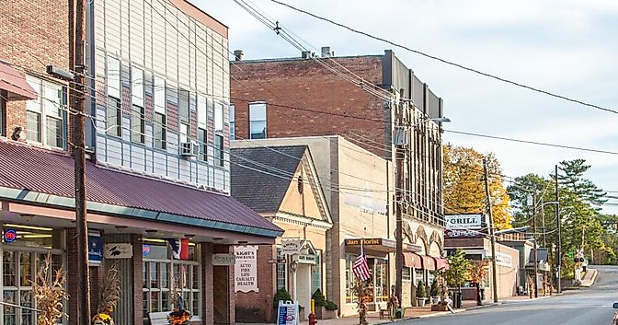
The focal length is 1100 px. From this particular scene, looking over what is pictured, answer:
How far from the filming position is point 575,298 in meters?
71.8

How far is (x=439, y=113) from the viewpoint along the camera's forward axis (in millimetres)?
70320

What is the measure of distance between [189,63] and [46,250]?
29.7ft

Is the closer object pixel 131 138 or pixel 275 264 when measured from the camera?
pixel 131 138

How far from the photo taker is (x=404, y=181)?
5887 cm

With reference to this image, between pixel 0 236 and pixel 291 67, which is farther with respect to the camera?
pixel 291 67

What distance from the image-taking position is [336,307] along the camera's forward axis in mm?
44327

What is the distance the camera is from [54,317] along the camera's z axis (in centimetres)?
2101

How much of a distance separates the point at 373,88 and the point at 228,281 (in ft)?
79.4

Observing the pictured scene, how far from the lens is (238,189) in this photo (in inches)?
1615

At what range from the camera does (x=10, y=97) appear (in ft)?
79.0

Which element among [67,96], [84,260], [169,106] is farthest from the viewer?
[169,106]

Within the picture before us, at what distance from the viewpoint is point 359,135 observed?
5815 cm

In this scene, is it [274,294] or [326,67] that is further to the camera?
[326,67]

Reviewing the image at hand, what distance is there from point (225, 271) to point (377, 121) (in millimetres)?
23693

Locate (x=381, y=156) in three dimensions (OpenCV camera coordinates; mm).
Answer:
(3700, -283, 56048)

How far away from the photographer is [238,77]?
60970mm

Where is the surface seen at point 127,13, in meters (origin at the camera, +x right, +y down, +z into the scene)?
(-4.75, -3.91, 29.28)

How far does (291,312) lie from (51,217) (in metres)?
11.1

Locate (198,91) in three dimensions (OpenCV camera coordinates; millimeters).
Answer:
(-3345, -2146, 33658)

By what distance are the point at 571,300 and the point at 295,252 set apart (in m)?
35.1

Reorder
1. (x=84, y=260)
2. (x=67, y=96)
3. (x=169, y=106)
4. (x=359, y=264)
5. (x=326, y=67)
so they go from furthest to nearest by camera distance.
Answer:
(x=326, y=67)
(x=359, y=264)
(x=169, y=106)
(x=67, y=96)
(x=84, y=260)

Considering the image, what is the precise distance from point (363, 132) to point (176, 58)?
26751 millimetres
